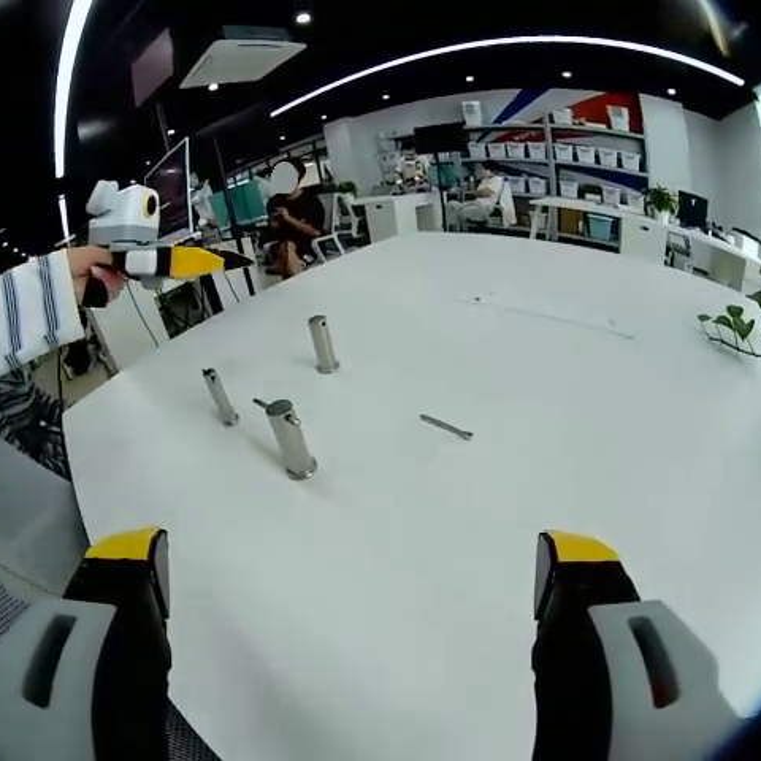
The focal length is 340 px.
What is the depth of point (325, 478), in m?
0.253
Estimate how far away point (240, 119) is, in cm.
142.8
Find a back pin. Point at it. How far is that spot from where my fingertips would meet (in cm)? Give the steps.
Where the fingertips would meet: pixel (344, 541), depth: about 12.5 cm
Back pin: pixel (322, 343), depth: about 36.5 cm
Forward = object depth - fingertip depth = 36.5 - 12.5 = 24.0 cm
Right of the fingertips: about -1.7 cm
Down from the fingertips: about -11.0 cm
Straight-line distance = sqrt(forward^2 + right^2 + down^2) = sqrt(24.0^2 + (-1.7)^2 + (-11.0)^2) = 26.5 cm
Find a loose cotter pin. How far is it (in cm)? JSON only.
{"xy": [449, 427], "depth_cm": 26.9}
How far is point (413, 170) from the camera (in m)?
3.793
